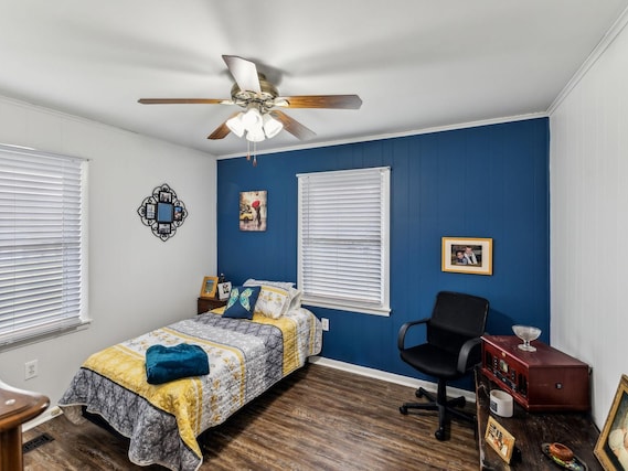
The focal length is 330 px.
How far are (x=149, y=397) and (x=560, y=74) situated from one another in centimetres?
321

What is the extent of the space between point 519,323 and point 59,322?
3869 mm

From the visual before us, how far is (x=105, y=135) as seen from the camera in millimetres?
2964

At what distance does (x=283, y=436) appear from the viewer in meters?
2.45

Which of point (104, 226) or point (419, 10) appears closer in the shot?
point (419, 10)

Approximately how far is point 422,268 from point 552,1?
7.24ft

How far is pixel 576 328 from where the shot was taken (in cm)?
214

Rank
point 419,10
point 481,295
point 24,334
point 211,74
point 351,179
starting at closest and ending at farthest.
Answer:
point 419,10
point 211,74
point 24,334
point 481,295
point 351,179

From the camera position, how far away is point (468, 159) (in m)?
3.02

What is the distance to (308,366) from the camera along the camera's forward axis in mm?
3653

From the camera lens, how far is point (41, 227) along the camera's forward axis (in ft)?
8.34

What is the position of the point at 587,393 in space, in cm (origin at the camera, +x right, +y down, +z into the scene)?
(149, 86, 187)

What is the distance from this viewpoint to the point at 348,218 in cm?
355

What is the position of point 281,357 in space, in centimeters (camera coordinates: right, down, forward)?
(-30, 112, 298)

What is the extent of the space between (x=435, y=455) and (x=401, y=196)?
214 cm

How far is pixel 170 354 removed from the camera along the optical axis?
217 cm

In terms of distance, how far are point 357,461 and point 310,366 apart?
4.84ft

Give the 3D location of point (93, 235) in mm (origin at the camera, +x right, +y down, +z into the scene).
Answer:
(-2018, 0, 2905)

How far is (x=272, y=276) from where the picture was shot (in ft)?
13.1

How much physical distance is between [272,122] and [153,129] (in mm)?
1737

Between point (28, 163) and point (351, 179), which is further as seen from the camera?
point (351, 179)

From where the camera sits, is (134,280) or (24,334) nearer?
(24,334)

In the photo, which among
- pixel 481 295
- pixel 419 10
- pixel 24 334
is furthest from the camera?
pixel 481 295
